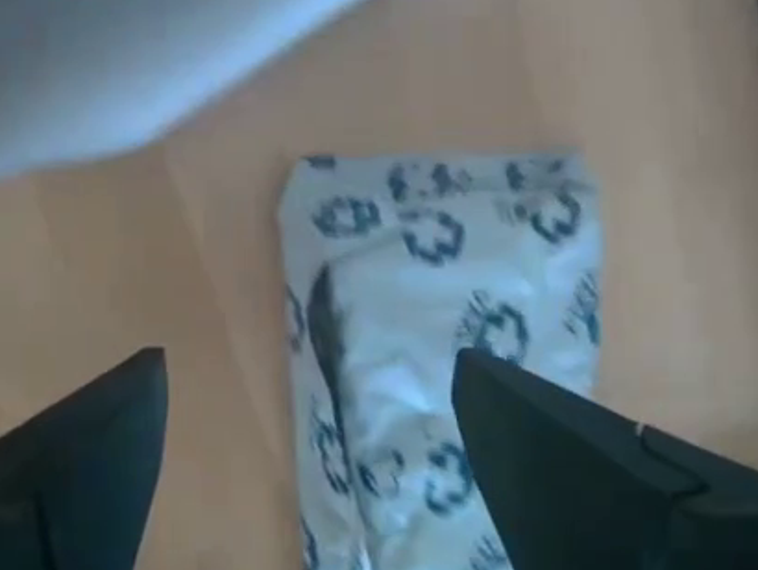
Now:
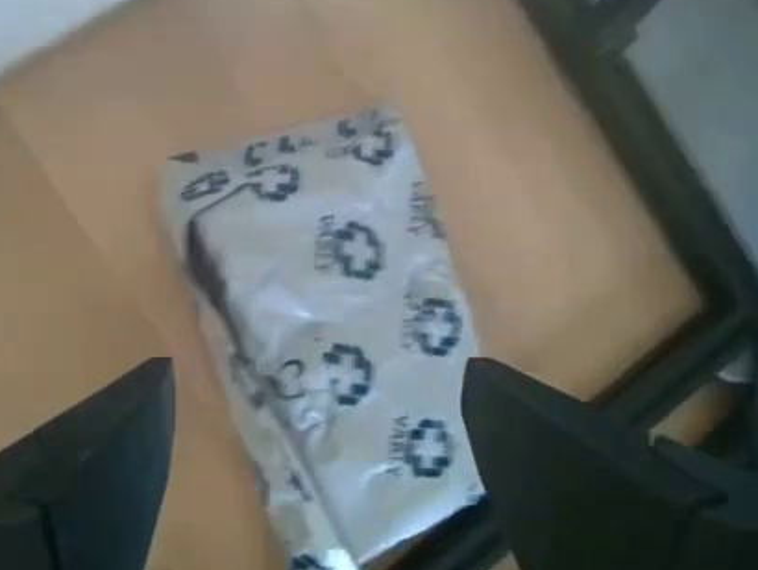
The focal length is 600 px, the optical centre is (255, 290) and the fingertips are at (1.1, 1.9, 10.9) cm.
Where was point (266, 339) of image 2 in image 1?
[370, 421]
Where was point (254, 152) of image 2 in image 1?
[402, 175]
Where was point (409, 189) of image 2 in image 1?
[580, 279]
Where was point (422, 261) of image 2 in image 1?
[565, 366]
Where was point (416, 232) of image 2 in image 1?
[571, 331]
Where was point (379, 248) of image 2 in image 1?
[526, 343]
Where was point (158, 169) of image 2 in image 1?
[290, 170]
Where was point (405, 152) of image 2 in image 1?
[589, 233]
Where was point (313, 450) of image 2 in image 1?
[387, 556]
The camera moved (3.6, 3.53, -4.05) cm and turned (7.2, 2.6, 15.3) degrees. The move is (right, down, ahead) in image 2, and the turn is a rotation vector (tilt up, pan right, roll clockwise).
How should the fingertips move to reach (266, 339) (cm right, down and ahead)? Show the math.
Same point in image 1: (370, 421)
Lens distortion: small
Corrected for the turn = (370, 421) rotated by (-7.2, -2.6, -15.3) degrees = (387, 467)
Shift in y = 467 - 339 = 128 px
Pixels from centre = 467 - 290 = 177 px
Depth = (focal length * move down - pixels from centre * move ahead) / shift = (600 * 3.53 - 177 * (-4.05)) / 128 = (2118 - (-716.85)) / 128 = 2834.85 / 128 = 22.1 cm
Right of the camera = (x - centre x) * depth / focal length = (266 - 255) * 22.1 / 600 = 0.4 cm
Down from the camera = (y - centre y) * depth / focal length = (339 - 290) * 22.1 / 600 = 1.8 cm
From the fingertips = (right, down, depth) - fingertips = (0.4, 1.8, 22.1) - (1.1, 1.9, 10.9) = (-0.7, -0.1, 11.2) cm
Would the fingertips close on that exact spot? no
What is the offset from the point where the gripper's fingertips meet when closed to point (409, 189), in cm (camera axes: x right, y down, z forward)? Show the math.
Same point in image 1: (580, 279)
Lens distortion: small
Corrected for the turn = (580, 279) rotated by (-7.2, -2.6, -15.3) degrees = (541, 273)
Shift in x = 541 - 409 = 132 px
Pixels from centre = 541 - 255 = 286 px
Depth = (focal length * move right - pixels from centre * move ahead) / shift = (600 * 3.6 - 286 * (-4.05)) / 132 = (2160 - (-1158.3)) / 132 = 3318.3 / 132 = 25.1 cm
Right of the camera = (x - centre x) * depth / focal length = (409 - 255) * 25.1 / 600 = 6.4 cm
Down from the camera = (y - centre y) * depth / focal length = (189 - 290) * 25.1 / 600 = -4.2 cm
From the fingertips = (right, down, depth) - fingertips = (6.4, -4.2, 25.1) - (1.1, 1.9, 10.9) = (5.3, -6.1, 14.2) cm
Would the fingertips close on that exact spot? no
